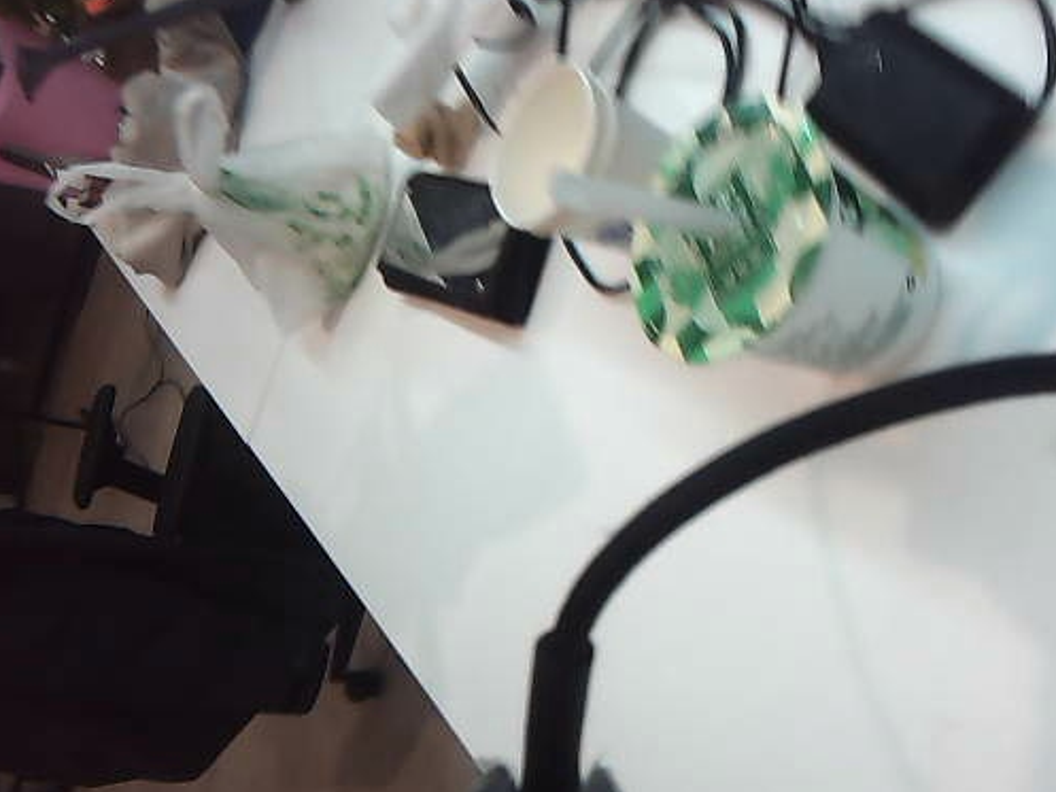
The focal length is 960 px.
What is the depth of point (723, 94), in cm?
47.6
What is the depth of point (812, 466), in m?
0.402
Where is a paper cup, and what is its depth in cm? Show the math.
Location: (829, 283)
Opposite edges: (780, 357), (797, 112)
Apparent size = √((797 − 780)² + (357 − 112)²) = 246 px
Actual size ≈ 8.0 cm
Distance = focal length × actual size ÷ apparent size = 960 × 8.0 ÷ 246 = 31.2 cm
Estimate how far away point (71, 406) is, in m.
4.144
